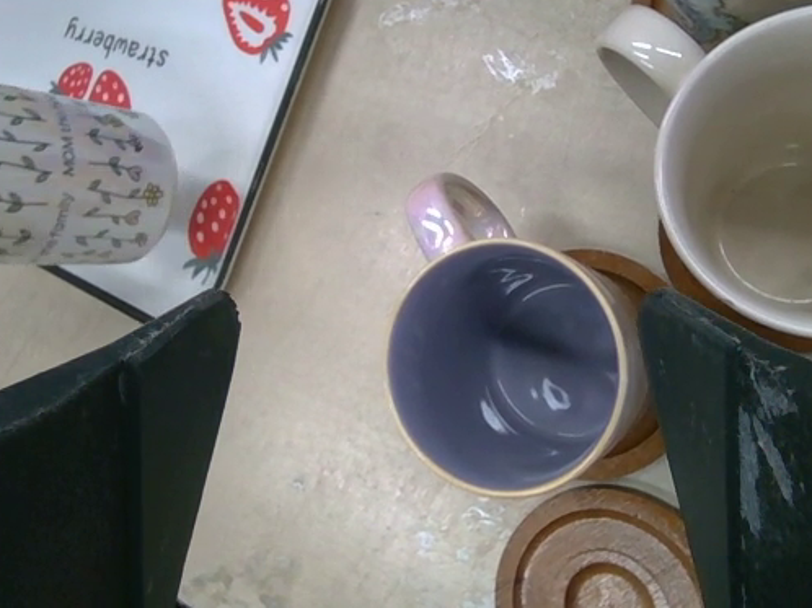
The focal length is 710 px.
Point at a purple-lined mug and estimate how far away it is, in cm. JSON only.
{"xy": [516, 362], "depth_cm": 34.8}
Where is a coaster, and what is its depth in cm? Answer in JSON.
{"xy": [597, 551], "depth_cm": 32.6}
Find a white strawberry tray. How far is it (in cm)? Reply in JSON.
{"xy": [136, 4], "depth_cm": 50.1}
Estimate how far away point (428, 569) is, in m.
0.36
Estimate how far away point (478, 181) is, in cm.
38.5
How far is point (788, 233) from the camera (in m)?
0.32
